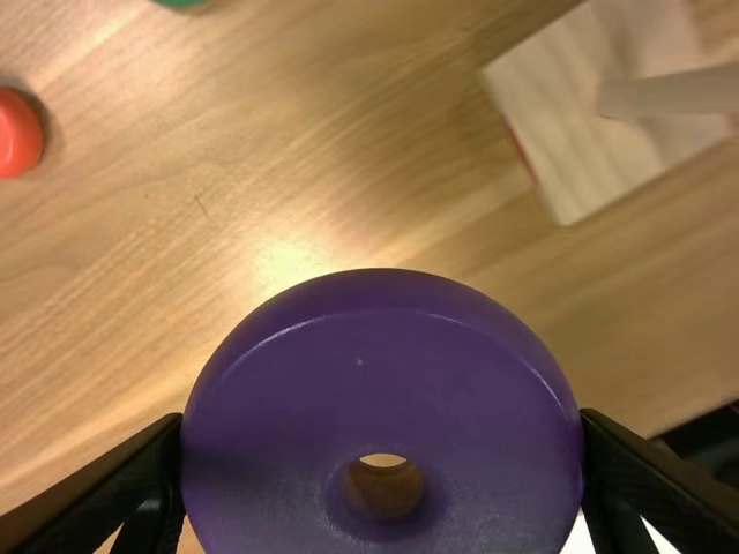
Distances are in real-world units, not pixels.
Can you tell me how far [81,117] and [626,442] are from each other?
26.0 centimetres

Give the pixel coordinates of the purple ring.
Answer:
(370, 392)

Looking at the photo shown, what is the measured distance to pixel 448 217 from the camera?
0.772 feet

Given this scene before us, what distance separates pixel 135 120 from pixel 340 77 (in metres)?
0.103

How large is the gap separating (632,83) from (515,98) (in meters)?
0.046

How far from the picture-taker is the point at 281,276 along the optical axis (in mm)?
246

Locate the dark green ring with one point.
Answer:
[180,4]

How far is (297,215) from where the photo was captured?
9.26 inches

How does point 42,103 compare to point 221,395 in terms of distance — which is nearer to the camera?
point 221,395

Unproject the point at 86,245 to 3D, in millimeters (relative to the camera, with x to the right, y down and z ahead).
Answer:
(-154, -16, 241)

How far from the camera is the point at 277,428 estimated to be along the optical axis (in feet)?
0.246

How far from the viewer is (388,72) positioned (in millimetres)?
214

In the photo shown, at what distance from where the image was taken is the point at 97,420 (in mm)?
274

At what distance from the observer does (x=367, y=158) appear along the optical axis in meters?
0.227

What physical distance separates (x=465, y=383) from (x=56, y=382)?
0.285 meters

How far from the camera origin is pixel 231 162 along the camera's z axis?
0.227 metres

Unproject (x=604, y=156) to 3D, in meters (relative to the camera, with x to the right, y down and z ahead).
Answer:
(0.106, -0.054, 0.205)

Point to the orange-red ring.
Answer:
[15, 134]

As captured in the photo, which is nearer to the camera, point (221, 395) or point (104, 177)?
point (221, 395)

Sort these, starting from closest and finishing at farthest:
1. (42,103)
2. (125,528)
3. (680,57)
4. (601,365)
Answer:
(125,528)
(680,57)
(42,103)
(601,365)
